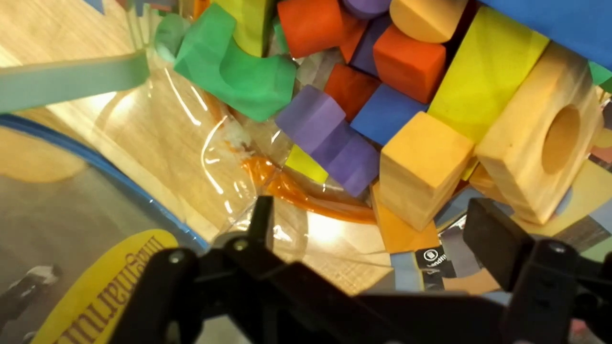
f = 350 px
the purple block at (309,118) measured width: 3.6 cm.
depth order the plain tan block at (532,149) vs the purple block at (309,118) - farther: The purple block.
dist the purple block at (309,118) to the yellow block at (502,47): 11.2 cm.
